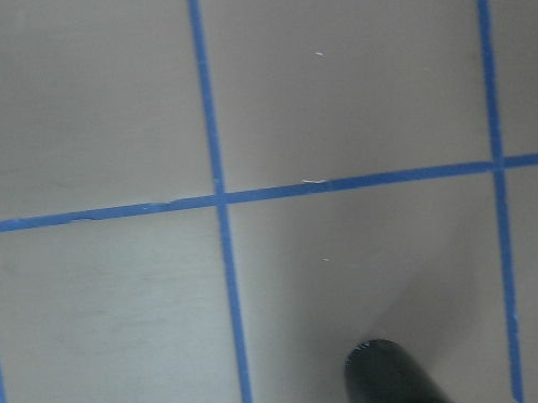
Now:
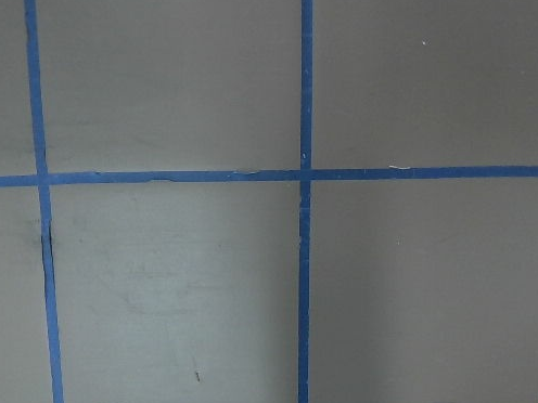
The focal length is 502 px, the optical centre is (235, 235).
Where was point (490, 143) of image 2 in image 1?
[408, 145]
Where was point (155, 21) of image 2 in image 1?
[59, 69]
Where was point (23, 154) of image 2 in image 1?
out of view
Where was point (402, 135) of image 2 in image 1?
[314, 148]
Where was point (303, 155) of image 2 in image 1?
[215, 180]
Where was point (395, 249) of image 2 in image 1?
[324, 266]
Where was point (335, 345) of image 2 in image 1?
[276, 372]
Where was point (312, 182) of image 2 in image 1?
[229, 206]
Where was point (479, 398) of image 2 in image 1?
out of view
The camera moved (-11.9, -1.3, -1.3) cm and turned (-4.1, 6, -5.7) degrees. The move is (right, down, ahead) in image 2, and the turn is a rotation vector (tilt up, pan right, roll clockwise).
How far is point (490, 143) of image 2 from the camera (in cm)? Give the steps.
Match in image 1: (408, 145)
Lens distortion: small
Corrected for the turn = (408, 145) rotated by (4.1, -6, 5.7) degrees = (363, 126)
Parallax in x = 363 - 490 = -127 px
Pixels from centre = 363 - 235 = 128 px
Depth = (focal length * move right - pixels from centre * move ahead) / parallax = (502 * (-11.9) - 128 * (-1.3)) / (-127) = (-5973.8 - (-166.4)) / (-127) = -5807.4 / (-127) = 45.7 cm
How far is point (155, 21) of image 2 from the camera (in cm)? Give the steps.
Match in image 1: (59, 69)
Lens distortion: small
Corrected for the turn = (59, 69) rotated by (4.1, -6, 5.7) degrees = (12, -1)
Parallax in x = 12 - 155 = -143 px
Pixels from centre = 12 - 235 = -223 px
Depth = (focal length * move right - pixels from centre * move ahead) / parallax = (502 * (-11.9) - (-223) * (-1.3)) / (-143) = (-5973.8 - 289.9) / (-143) = -6263.7 / (-143) = 43.8 cm
